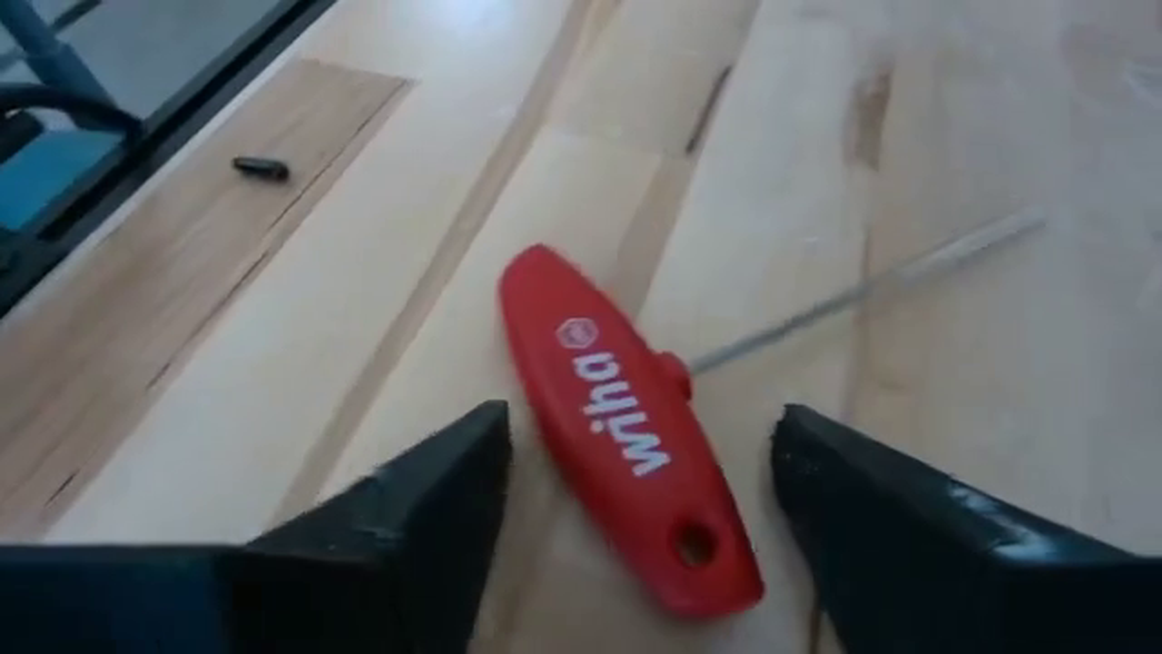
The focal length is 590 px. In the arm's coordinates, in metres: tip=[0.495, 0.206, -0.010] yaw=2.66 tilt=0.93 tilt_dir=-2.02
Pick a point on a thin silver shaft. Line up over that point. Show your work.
Thin silver shaft: pixel (803, 320)
Spot straight below the gripper: (643, 429)
Error right in the image ≈ 0.030 m
Error up in the image ≈ 0.017 m
Image right, in the arm's axes = (cos(yaw), sin(yaw)) = (cos(2.66), sin(2.66)) = (-0.886, 0.463)
Image up, in the arm's axes = (-sin(yaw), cos(yaw)) = (-0.463, -0.886)
Move = error right × image right + error up × image up = 0.030 × (-0.886, 0.463) + 0.017 × (-0.463, -0.886) = (-0.034, -0.001) m
New position = tip + move = (0.495, 0.206) + (-0.034, -0.001) = (0.461, 0.205) m
Length of the move = √((-0.034)² + (-0.001)²) = 0.034 m
Lined up before moving (within 0.02 m)? 0.034 ≥ 0.02, so no
